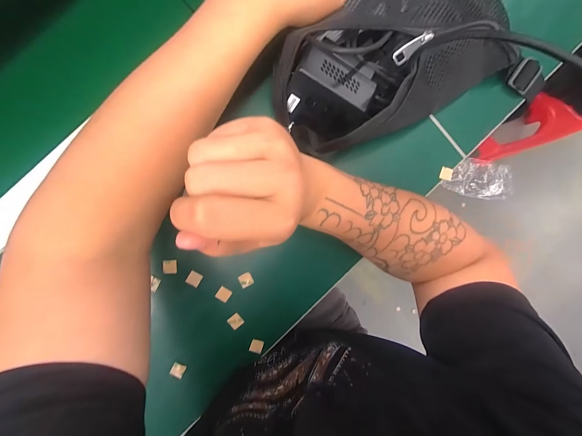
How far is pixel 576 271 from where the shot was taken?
1.366m

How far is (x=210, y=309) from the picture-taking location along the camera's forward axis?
1.177ft

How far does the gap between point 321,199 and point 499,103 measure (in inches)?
12.11

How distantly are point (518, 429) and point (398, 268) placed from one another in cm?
14.6

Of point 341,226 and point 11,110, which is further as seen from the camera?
point 11,110

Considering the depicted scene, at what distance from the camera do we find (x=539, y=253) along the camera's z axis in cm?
136.5

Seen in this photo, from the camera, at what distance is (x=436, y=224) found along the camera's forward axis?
0.895ft

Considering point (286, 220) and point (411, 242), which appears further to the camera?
point (411, 242)

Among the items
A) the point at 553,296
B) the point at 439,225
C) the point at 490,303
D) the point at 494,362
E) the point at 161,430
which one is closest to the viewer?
the point at 494,362

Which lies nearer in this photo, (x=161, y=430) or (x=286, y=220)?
(x=286, y=220)

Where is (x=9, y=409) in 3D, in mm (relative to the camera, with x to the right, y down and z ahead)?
(-159, 108, 153)

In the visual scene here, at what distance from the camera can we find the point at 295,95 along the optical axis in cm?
26.7

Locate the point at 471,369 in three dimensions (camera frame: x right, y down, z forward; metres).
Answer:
(0.134, 0.113, 0.203)

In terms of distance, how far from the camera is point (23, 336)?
0.162m

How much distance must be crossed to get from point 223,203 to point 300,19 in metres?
0.193

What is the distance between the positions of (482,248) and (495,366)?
13.0 cm

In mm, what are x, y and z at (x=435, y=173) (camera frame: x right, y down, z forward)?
(186, -57, 350)

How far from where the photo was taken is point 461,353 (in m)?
0.217

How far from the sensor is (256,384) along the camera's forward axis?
305 millimetres

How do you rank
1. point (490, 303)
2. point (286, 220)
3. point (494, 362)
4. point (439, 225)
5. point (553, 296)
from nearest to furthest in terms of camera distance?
1. point (286, 220)
2. point (494, 362)
3. point (490, 303)
4. point (439, 225)
5. point (553, 296)

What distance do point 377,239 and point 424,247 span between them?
1.98 inches

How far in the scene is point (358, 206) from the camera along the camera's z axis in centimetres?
24.0

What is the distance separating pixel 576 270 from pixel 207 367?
180.4 centimetres
